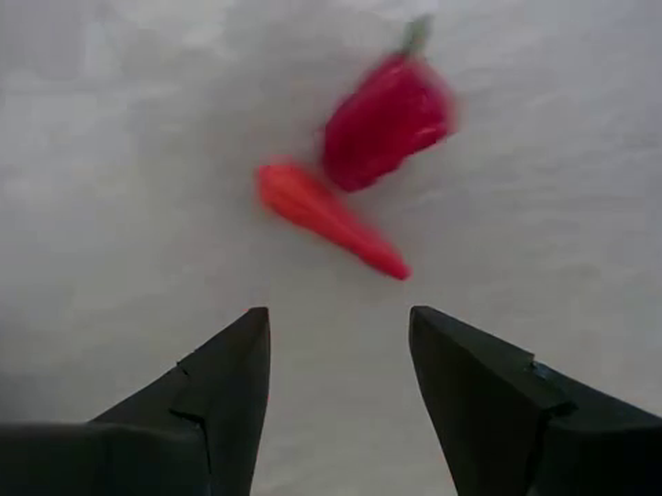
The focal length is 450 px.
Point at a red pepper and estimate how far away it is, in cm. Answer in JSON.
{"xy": [392, 119], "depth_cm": 11.6}
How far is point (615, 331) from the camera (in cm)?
17.5
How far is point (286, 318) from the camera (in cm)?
16.6
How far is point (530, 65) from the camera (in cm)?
13.0
